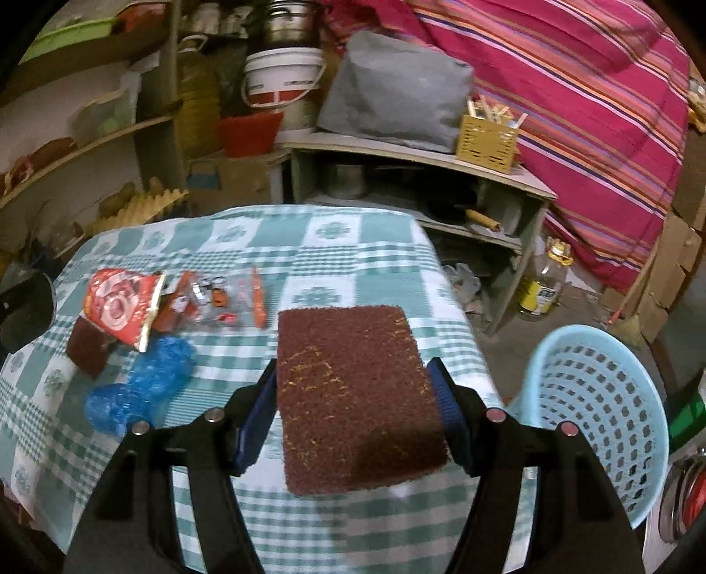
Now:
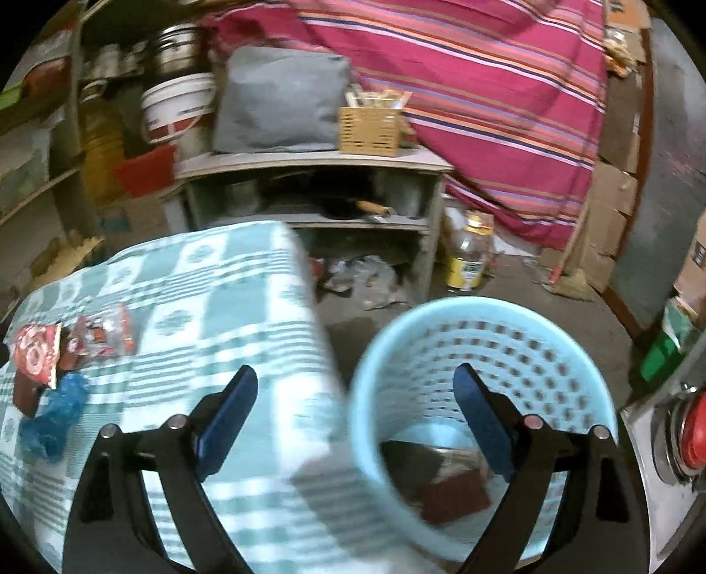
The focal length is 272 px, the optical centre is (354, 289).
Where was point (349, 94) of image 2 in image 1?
[470, 102]
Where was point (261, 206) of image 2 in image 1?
[363, 192]
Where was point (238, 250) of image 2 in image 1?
[377, 236]
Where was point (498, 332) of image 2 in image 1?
[599, 360]
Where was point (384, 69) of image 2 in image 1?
[496, 83]
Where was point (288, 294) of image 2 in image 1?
[444, 293]
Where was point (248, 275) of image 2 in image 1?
[398, 265]
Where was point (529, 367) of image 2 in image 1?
[613, 398]
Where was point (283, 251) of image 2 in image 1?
[426, 247]
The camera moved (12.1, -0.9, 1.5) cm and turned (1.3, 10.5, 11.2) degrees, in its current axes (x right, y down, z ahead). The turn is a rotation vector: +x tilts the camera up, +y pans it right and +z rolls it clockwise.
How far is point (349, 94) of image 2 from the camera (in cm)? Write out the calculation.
In image 1: (470, 102)
Lens distortion: too large to triangulate
Depth by eye ≈ 61.7 cm
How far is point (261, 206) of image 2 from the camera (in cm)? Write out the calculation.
In image 1: (363, 192)
Lens distortion: too large to triangulate
Depth by eye ≈ 84.5 cm
